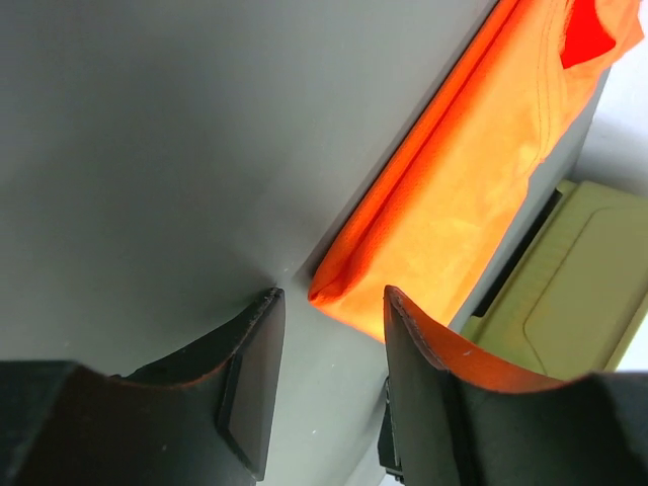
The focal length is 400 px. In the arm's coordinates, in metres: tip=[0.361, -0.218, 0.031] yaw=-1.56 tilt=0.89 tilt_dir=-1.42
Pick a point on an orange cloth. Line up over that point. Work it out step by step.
Orange cloth: at (430, 223)
Going straight down, the gripper lands at: (298, 273)
Error right in the picture ~ 0.073 m
Error up in the picture ~ -0.011 m, ignoring height (the point only appears above the landing spot because of the viewpoint)
Picture right, in the arm's axes = (cos(yaw), sin(yaw)) = (cos(-1.56), sin(-1.56)) = (0.011, -1.000)
Picture up, in the arm's axes = (-sin(yaw), cos(yaw)) = (1.000, 0.011)
Move = error right * picture right + error up * picture up = 0.073 * (0.011, -1.000) + (-0.011) * (1.000, 0.011) = (-0.010, -0.073) m
Goal = tip + move = (0.361, -0.218) + (-0.010, -0.073) = (0.351, -0.291) m
Length of the move = sqrt((-0.010)**2 + (-0.073)**2) = 0.074 m
Lined up already (within 0.02 m)? 0.074 >= 0.02, so no
